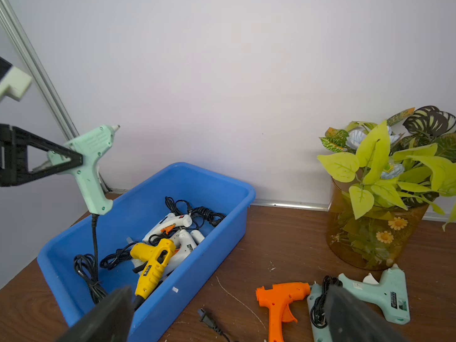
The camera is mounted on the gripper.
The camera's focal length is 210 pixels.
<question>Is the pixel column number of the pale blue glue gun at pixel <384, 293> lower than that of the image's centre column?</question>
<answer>no</answer>
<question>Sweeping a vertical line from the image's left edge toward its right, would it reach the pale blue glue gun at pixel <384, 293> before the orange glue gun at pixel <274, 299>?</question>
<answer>no</answer>
